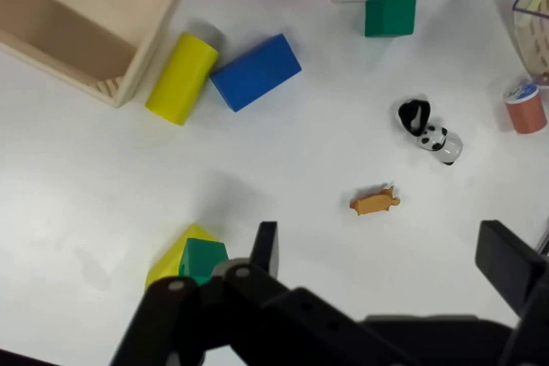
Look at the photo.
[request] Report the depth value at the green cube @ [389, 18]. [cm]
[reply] Around 29 cm.
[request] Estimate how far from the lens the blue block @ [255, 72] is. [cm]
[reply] Around 27 cm.
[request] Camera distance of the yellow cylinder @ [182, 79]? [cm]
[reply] Around 26 cm.
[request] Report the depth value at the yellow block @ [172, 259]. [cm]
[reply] Around 29 cm.
